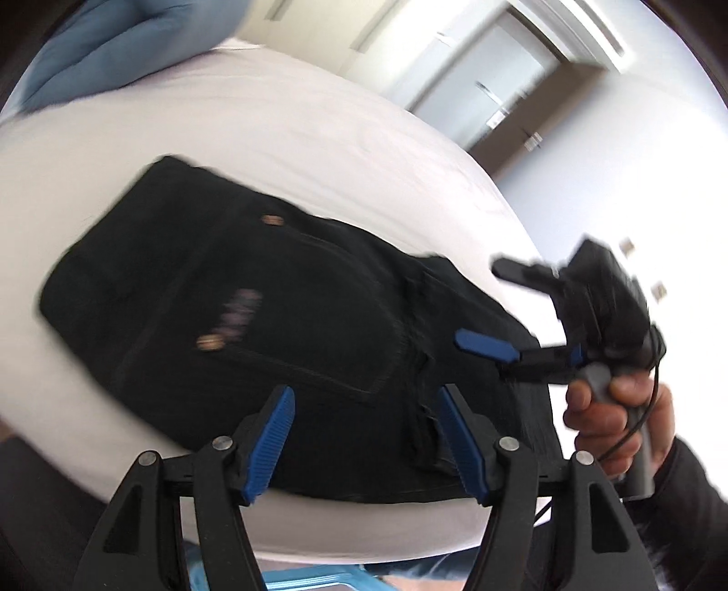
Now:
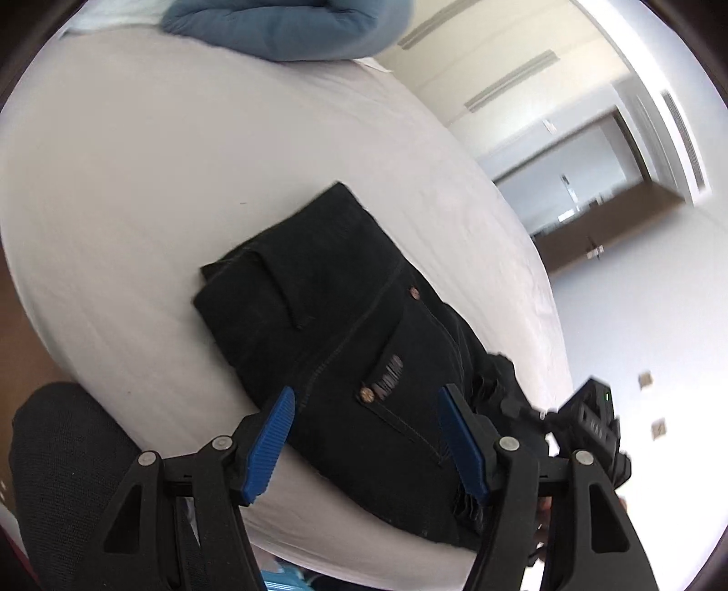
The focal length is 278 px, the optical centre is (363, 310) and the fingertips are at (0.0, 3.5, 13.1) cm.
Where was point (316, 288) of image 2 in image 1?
[137, 257]
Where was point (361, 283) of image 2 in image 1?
[188, 233]
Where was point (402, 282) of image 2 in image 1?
[251, 215]
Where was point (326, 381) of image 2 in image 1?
[156, 342]
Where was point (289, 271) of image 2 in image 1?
[107, 253]
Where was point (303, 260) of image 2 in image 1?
[120, 238]
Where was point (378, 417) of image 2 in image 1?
[238, 365]
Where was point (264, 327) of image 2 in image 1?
[84, 310]
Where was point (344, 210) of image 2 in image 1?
[165, 177]
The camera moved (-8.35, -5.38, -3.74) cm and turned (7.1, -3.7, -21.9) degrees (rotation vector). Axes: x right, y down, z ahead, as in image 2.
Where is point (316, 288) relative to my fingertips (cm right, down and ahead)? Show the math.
Match in image 1: (137, 257)
Lens distortion: too large to triangulate
Estimated depth: about 18.3 cm
Right of the camera = (x - centre x) * depth / focal length = (316 - 363) * 18.3 / 278 = -3.1 cm
Down from the camera = (y - centre y) * depth / focal length = (288 - 310) * 18.3 / 278 = -1.4 cm
From the fingertips = (right, down, depth) - fingertips = (-3.1, -1.4, 18.3) - (0.0, 3.5, 13.1) = (-3.1, -4.9, 5.2) cm
Between the fingers? no
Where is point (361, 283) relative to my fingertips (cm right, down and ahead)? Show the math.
Match in image 1: (188, 233)
Lens distortion: too large to triangulate
Estimated depth: about 21.0 cm
Right of the camera = (x - centre x) * depth / focal length = (361 - 363) * 21.0 / 278 = -0.2 cm
Down from the camera = (y - centre y) * depth / focal length = (283 - 310) * 21.0 / 278 = -2.0 cm
From the fingertips = (right, down, depth) - fingertips = (-0.2, -2.0, 21.0) - (0.0, 3.5, 13.1) = (-0.2, -5.5, 7.9) cm
Between the fingers? no
